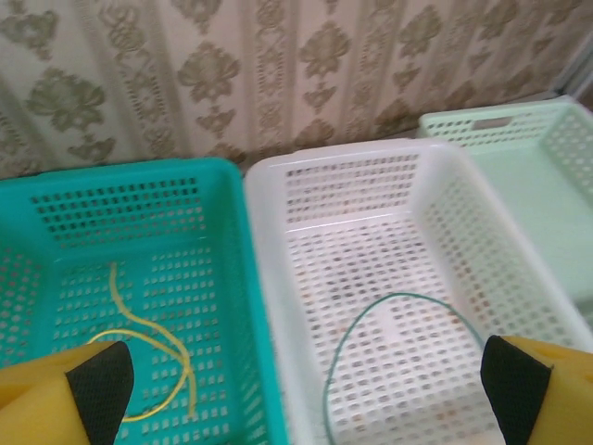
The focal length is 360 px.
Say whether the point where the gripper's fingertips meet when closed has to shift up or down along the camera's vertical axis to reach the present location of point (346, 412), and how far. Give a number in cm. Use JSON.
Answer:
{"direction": "down", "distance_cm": 15.0}

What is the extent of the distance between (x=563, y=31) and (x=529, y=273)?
0.501 meters

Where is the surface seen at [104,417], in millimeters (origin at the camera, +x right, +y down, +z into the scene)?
(-46, 45, 83)

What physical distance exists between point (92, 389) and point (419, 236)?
0.446 m

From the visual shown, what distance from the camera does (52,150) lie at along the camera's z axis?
0.380m

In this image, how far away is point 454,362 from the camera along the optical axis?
0.384m

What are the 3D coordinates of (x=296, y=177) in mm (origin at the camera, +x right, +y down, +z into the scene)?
(-4, -52, 414)

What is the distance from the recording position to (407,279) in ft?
1.434

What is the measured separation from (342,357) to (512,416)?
1.030 ft

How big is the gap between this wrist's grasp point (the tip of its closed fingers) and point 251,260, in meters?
0.234

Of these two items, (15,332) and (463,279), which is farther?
(463,279)

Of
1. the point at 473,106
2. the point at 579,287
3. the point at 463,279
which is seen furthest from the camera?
the point at 473,106

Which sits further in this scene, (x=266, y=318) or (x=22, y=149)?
(x=22, y=149)

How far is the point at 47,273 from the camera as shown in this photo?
40.2 centimetres

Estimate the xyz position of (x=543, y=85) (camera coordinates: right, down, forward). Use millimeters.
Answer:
(485, -273, 711)

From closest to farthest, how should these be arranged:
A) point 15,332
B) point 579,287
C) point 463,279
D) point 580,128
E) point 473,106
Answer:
point 15,332 < point 463,279 < point 579,287 < point 580,128 < point 473,106

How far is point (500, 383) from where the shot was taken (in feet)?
0.283

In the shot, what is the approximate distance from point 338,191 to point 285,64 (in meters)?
0.162

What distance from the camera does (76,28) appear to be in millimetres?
304

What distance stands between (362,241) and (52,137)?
0.367 meters

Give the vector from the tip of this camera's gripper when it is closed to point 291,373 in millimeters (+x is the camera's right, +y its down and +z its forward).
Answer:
(-8, 79, 179)

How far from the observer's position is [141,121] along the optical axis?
0.398m

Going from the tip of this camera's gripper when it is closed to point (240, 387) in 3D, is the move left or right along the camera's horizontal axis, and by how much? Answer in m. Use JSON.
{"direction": "left", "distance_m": 0.059}

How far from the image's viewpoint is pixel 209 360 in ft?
1.212

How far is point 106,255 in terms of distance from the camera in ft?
1.389

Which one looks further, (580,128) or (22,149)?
(580,128)

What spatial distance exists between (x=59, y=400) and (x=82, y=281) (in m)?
0.392
